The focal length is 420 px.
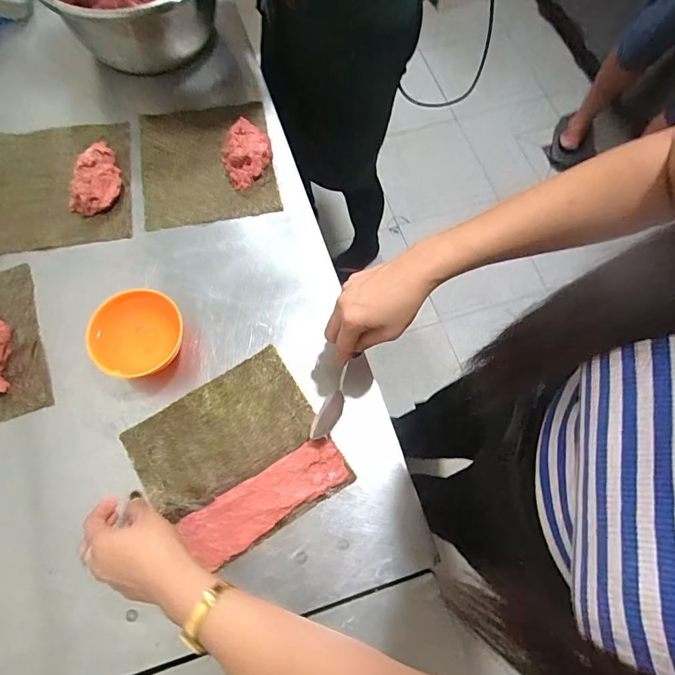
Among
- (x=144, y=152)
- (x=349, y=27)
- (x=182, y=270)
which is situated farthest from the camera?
(x=349, y=27)

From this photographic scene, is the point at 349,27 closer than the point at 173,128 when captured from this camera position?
No

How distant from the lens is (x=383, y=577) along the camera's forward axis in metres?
0.423

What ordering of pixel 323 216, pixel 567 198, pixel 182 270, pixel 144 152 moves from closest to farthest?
pixel 567 198
pixel 182 270
pixel 144 152
pixel 323 216

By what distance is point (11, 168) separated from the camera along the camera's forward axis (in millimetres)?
583

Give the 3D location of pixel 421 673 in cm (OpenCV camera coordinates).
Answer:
(5.1, 20.7, 25.2)

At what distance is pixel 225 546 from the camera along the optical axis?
1.379 feet

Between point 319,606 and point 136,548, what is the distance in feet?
0.630

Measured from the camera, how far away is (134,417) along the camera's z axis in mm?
473

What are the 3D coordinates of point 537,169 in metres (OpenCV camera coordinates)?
(0.820, -0.691, 1.815)

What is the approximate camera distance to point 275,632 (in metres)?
0.266

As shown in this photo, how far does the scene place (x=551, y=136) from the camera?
5.761 ft

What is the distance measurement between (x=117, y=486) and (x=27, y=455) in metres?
0.114

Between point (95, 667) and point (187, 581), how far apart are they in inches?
7.37

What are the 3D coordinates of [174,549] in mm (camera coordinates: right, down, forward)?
(-134, 174, 331)

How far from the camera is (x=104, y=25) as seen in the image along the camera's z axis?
22.26 inches

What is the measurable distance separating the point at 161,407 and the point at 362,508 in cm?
25.6

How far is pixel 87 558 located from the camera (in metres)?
0.358

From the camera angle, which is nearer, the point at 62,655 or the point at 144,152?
the point at 62,655

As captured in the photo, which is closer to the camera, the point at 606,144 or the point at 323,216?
the point at 323,216

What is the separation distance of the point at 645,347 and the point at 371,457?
1.034ft

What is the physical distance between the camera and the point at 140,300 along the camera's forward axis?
0.476 meters

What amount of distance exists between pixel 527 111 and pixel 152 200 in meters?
1.653
